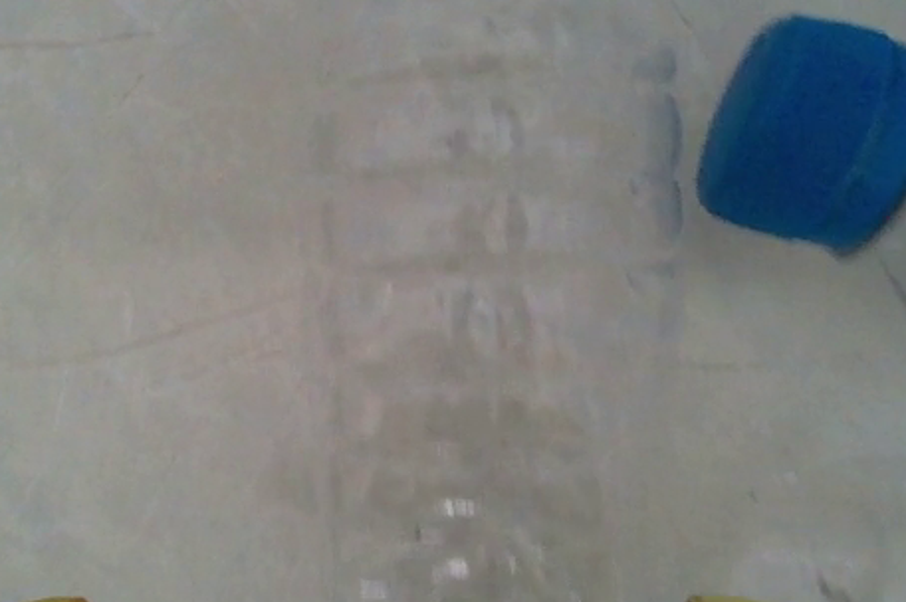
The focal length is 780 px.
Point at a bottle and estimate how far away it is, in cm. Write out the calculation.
Location: (494, 139)
Edges: (318, 342), (667, 342)
Size in pixels = 667 - 318 = 349 px
Actual size: about 6.7 cm
Depth = focal length * actual size / size in pixels = 780 * 6.7 / 349 = 15.0 cm
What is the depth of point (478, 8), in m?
0.15
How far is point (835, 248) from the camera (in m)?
0.11
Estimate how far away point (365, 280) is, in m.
0.15
